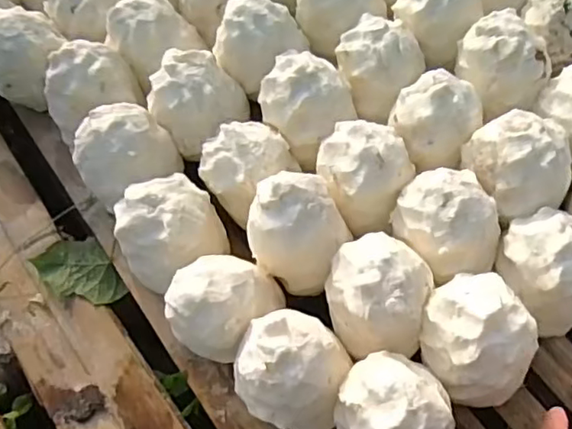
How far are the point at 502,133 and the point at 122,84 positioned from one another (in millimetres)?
345

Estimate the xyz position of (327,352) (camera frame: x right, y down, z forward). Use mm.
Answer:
(30, 101, 439)

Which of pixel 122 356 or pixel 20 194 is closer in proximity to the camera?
pixel 122 356

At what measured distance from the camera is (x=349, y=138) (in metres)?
0.495

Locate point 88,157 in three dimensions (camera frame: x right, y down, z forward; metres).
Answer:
(-0.170, -0.049, 0.519)

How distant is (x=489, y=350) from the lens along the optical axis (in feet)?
1.389

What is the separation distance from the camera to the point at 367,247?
1.524 feet

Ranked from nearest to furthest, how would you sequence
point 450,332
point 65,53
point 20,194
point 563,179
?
point 450,332
point 563,179
point 65,53
point 20,194

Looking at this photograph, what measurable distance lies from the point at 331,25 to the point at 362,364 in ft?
1.078

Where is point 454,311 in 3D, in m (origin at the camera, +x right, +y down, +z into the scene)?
(0.124, 0.071, 0.434)

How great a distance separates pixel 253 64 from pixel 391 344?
285 mm

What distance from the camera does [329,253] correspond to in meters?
0.489

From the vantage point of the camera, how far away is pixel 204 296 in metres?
0.439

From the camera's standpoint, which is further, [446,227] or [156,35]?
[156,35]

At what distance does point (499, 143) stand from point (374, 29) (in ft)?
0.516

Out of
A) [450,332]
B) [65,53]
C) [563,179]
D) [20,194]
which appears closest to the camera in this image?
[450,332]

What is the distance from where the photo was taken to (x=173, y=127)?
553 millimetres

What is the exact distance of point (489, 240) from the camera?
1.585ft

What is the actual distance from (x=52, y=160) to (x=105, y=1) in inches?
6.81

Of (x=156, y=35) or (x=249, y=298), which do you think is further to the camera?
(x=156, y=35)

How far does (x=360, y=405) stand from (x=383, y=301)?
7.6cm

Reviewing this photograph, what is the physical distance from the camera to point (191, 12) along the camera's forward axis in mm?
607

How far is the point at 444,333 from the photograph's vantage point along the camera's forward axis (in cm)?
43.8
